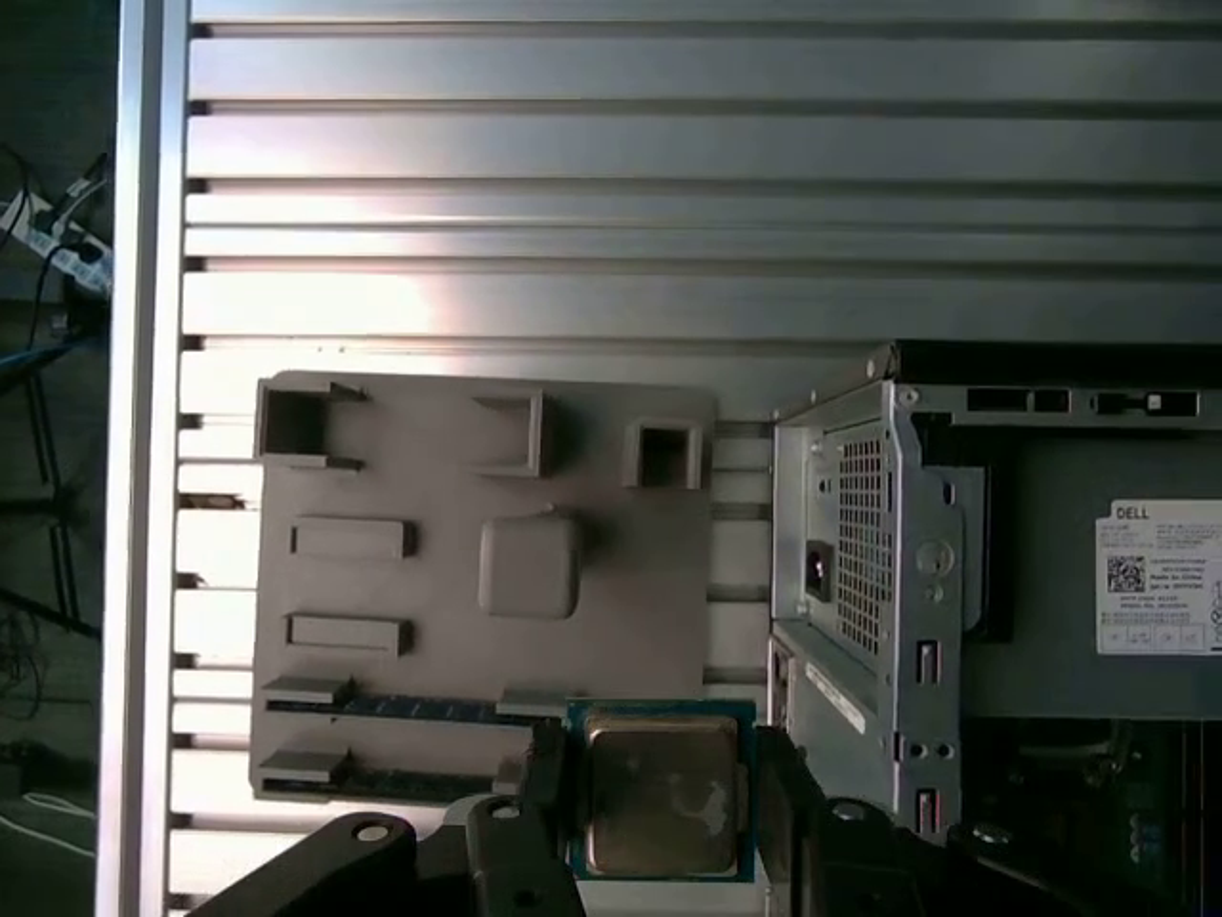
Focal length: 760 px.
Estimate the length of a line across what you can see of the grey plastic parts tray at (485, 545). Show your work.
True size ≈ 21.7 cm
Opposite edges: (258, 582), (705, 598)
Size in the image = √((705 - 258)² + (598 - 582)²) = 447 px
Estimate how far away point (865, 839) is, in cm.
10.1
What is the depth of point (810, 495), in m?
0.348
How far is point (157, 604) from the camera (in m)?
0.374
